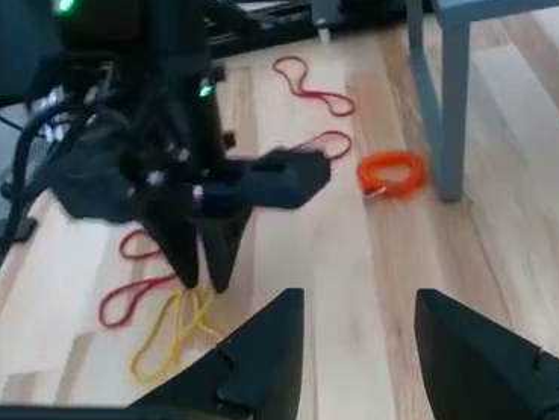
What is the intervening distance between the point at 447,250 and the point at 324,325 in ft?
0.327

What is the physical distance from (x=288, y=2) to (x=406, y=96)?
0.871ft

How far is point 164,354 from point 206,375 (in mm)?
288

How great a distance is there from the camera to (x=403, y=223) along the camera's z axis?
361 mm

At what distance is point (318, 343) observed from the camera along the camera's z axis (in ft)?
1.016

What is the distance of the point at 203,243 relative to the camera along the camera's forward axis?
31.3 cm

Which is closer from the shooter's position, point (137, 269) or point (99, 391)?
point (99, 391)

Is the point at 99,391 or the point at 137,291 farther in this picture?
the point at 137,291

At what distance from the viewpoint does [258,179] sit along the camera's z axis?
0.857 feet

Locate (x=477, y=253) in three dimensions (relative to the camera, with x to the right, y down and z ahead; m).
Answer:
(0.135, 0.030, 0.324)

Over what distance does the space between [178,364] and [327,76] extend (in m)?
0.341

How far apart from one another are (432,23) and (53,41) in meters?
0.465

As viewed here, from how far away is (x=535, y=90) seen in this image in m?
0.428

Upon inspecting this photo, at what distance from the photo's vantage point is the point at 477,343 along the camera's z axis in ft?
0.242

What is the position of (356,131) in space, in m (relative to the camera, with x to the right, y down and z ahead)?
(0.072, -0.072, 0.451)

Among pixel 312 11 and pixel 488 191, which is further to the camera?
pixel 312 11

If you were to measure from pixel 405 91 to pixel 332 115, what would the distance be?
0.075 m

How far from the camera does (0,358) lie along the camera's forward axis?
1.215 ft

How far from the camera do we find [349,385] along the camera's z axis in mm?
285

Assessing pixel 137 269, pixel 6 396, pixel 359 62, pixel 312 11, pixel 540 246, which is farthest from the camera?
pixel 312 11

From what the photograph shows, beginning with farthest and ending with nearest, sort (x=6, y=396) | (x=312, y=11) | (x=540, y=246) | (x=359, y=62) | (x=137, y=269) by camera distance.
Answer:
(x=312, y=11), (x=359, y=62), (x=137, y=269), (x=6, y=396), (x=540, y=246)

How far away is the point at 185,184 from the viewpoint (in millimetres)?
291

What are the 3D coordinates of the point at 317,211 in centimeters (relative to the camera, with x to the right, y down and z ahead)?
(3.1, 0.1, 39.3)
